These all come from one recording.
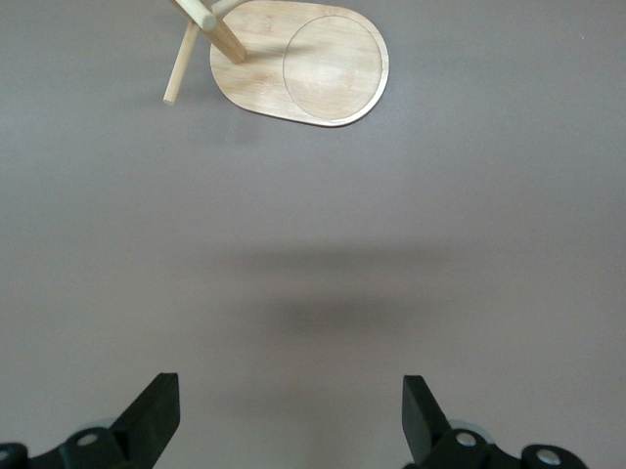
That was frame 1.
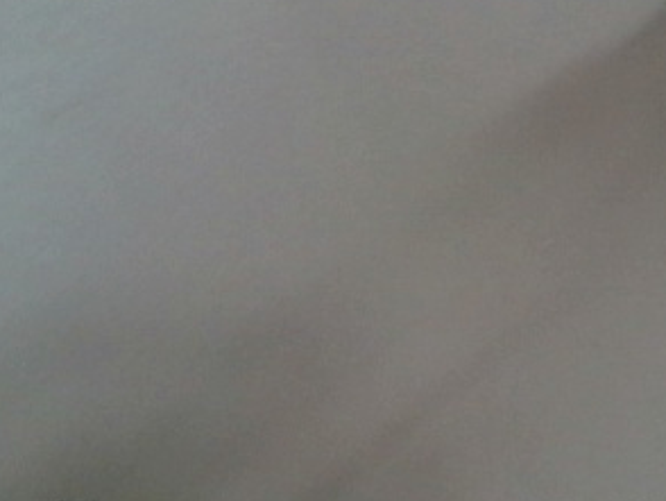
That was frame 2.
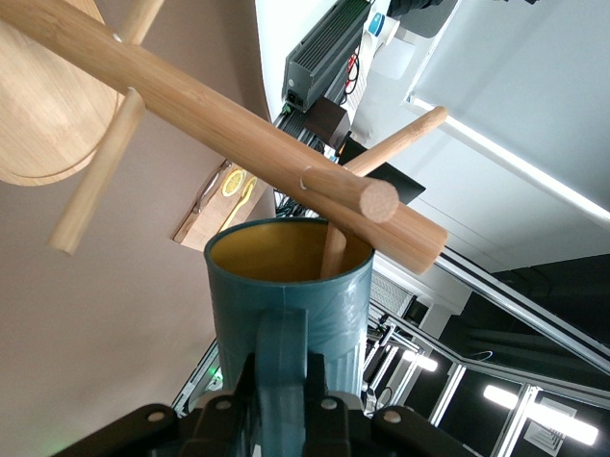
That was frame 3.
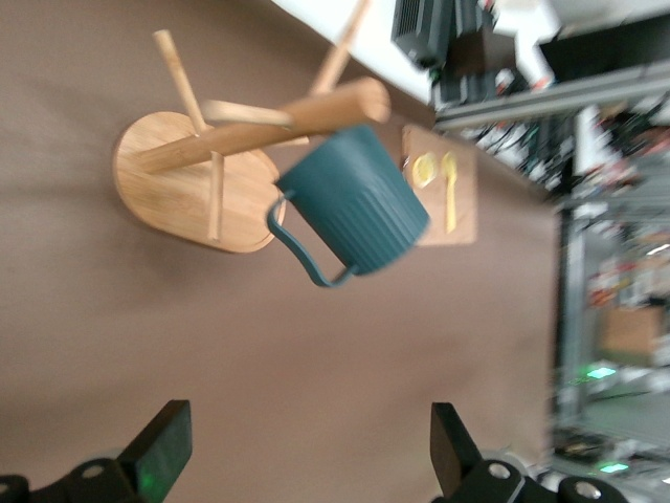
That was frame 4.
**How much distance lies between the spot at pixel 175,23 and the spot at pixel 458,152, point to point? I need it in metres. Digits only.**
0.682

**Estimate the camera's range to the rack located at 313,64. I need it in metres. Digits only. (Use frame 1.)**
0.458

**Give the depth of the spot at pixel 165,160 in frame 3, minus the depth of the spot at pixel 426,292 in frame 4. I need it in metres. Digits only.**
-0.381

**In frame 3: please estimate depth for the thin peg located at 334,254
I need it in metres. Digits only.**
0.178

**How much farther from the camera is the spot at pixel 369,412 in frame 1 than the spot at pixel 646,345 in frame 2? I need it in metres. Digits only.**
0.098

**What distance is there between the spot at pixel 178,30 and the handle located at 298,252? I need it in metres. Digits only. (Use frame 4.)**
0.331

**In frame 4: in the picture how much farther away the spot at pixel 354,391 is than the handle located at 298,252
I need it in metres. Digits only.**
0.410

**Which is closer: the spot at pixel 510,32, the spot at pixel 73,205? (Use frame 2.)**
spot at pixel 73,205

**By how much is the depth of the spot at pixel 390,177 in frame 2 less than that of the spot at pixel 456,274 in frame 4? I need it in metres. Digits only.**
0.613

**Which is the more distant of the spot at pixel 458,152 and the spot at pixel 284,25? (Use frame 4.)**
spot at pixel 458,152

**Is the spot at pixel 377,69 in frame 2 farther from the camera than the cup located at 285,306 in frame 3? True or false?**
true

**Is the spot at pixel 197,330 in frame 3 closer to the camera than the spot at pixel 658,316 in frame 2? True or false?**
false

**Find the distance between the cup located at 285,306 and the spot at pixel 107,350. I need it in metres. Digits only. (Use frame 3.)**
0.681

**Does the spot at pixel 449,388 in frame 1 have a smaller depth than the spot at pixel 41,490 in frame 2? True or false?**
false

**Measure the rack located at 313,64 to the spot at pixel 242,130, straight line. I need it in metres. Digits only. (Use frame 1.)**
0.119

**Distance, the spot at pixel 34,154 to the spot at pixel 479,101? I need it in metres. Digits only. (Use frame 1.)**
0.583

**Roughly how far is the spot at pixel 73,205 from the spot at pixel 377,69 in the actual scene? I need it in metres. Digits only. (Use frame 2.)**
0.140

